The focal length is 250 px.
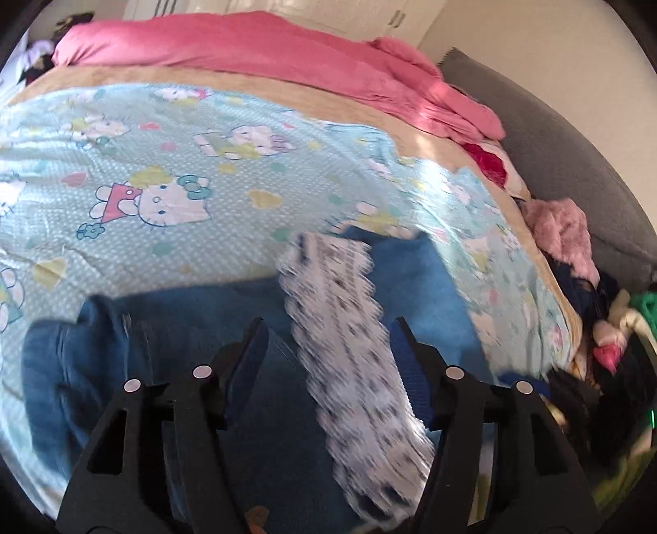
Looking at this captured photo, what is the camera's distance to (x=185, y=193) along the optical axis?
0.669ft

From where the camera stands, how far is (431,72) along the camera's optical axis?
824 mm

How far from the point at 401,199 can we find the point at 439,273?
154 millimetres

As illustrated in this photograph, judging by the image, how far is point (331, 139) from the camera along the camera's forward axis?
37.5 centimetres

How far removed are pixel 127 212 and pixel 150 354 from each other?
0.141 meters

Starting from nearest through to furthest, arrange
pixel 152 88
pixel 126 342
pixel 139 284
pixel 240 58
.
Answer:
pixel 126 342 → pixel 139 284 → pixel 152 88 → pixel 240 58

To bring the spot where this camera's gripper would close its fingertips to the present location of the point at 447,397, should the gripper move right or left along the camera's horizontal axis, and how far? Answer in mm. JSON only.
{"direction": "right", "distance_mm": 38}

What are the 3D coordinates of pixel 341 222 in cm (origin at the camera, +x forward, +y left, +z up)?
(26.4, -1.5, 4.1)

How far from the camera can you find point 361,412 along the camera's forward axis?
135mm

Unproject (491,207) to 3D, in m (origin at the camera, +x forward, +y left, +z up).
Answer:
(0.552, -0.428, 0.143)

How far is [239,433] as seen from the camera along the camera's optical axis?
0.106 metres

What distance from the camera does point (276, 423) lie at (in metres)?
0.118

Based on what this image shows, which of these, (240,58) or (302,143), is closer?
(302,143)

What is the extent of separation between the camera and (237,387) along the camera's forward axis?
0.071 m

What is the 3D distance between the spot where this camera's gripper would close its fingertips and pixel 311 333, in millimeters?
26

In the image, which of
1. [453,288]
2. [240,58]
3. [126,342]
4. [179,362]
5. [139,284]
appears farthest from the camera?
[240,58]

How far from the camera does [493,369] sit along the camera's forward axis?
219mm

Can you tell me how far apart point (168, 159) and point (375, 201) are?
0.839 feet

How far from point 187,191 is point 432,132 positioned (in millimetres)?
940

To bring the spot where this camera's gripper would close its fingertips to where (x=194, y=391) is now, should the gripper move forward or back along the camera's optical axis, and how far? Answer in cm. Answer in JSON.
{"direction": "back", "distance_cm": 7.0}

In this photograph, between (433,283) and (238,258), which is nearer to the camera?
(238,258)

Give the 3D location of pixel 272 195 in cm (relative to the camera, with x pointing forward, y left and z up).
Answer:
(24.9, 5.7, 6.8)

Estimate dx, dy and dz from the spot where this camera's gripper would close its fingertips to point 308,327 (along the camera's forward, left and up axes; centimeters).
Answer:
(2.4, 1.2, -0.6)

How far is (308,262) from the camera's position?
0.171m

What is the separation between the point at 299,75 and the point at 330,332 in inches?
25.86

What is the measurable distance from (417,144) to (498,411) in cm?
71.0

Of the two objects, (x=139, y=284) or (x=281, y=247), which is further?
(x=281, y=247)
